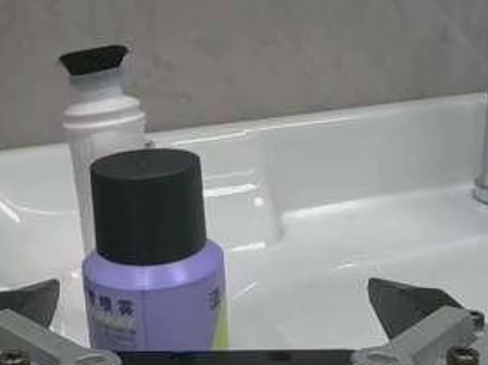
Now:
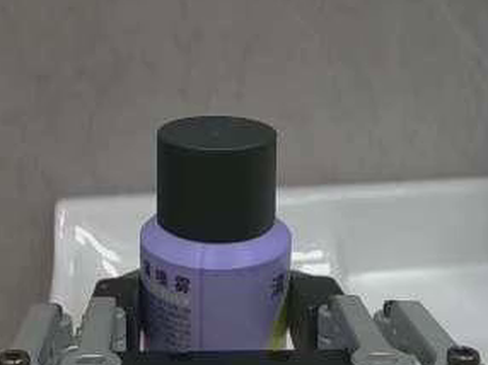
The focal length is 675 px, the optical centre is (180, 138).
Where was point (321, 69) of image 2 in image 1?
out of view
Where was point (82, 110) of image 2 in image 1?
out of view
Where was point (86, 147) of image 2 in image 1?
out of view
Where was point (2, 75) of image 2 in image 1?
out of view
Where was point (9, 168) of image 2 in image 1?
out of view
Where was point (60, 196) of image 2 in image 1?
out of view
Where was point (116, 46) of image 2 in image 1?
out of view
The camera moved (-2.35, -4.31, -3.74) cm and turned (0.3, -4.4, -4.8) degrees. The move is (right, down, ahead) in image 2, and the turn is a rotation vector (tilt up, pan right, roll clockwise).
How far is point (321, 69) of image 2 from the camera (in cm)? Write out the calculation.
Same point in image 1: out of view, so can't triangulate
Depth: about 52.8 cm
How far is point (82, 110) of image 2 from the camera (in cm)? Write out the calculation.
Same point in image 1: out of view, so can't triangulate
Depth: about 51.0 cm
